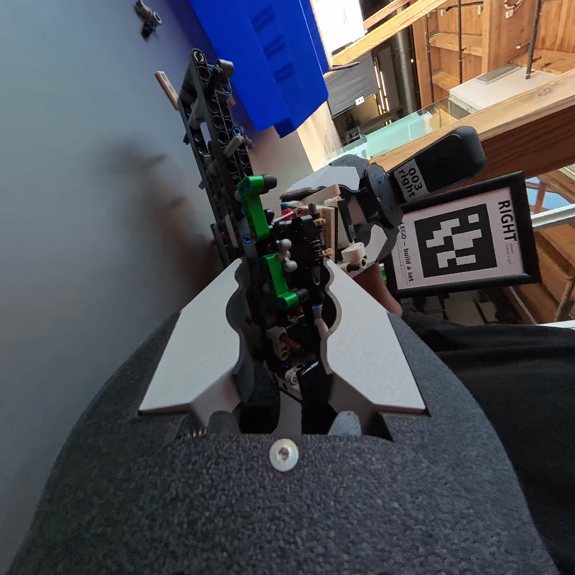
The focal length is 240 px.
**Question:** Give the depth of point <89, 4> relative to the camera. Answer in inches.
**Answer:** 6 in.

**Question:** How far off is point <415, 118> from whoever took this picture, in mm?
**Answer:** 4580 mm.

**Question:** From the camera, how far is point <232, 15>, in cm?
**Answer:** 25 cm.

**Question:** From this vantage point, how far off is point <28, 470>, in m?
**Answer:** 0.08 m.

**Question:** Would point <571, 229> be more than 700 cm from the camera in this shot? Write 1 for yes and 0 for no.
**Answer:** 0

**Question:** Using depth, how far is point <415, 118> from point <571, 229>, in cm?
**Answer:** 311 cm.

